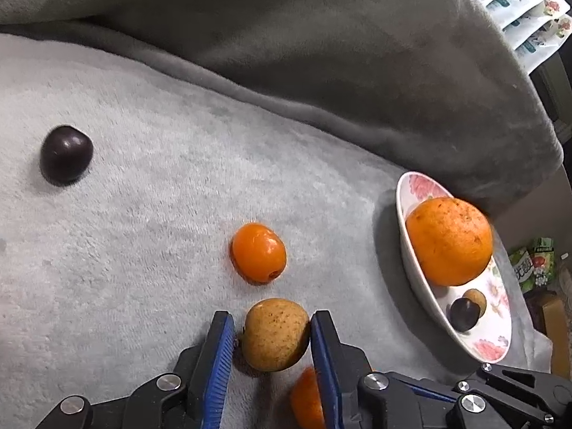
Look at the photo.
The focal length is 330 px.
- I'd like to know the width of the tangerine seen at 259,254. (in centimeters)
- My estimate is 2.3 centimeters.
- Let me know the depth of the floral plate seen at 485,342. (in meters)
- Roughly 0.215 meters.
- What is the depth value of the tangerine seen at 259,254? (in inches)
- Estimated at 5.7 inches.
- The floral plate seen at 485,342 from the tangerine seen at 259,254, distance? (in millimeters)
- It's about 209 millimeters.
